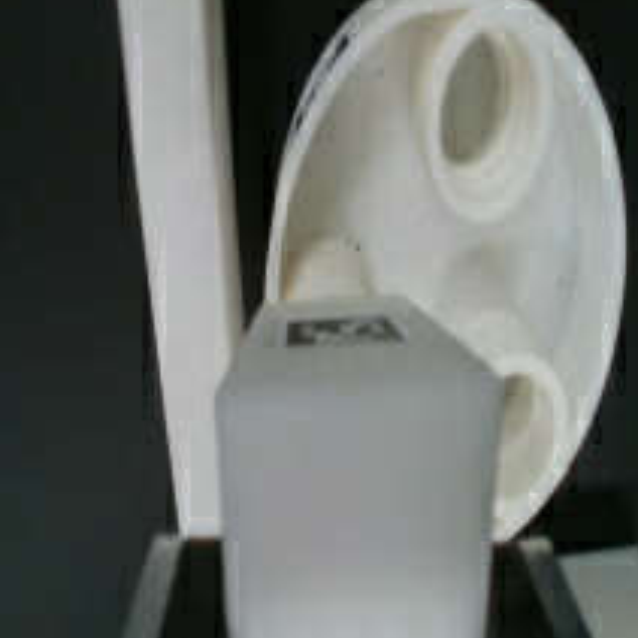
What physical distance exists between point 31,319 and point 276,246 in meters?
0.090

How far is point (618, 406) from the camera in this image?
0.583 ft

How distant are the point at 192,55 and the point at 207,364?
0.048 meters

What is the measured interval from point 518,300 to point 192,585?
4.91 inches

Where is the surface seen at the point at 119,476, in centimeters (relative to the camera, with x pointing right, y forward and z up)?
(-7.4, 17.8, -3.3)

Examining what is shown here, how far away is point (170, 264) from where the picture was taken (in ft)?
0.429

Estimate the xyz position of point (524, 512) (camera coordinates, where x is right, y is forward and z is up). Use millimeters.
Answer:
(67, 158, -36)

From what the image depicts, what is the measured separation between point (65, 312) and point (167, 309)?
53mm

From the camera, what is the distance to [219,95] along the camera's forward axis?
0.130 meters

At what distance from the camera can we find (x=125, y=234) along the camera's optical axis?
15.7 cm

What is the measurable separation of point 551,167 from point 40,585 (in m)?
0.206

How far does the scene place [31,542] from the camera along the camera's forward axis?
0.184 metres

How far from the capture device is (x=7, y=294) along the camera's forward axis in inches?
6.33

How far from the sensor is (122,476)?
0.178m

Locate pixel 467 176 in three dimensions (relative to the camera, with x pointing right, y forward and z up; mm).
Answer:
(45, 146, 24)

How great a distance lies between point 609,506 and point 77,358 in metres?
0.202

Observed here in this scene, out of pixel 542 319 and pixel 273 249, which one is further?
pixel 542 319

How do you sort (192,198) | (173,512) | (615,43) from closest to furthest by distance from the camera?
(192,198), (615,43), (173,512)

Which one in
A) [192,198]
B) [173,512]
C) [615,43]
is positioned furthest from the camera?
[173,512]

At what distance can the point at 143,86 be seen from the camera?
0.119 meters

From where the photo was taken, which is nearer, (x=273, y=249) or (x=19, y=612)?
(x=273, y=249)

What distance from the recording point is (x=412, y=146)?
0.149 m

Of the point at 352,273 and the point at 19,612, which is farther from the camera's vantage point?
the point at 19,612
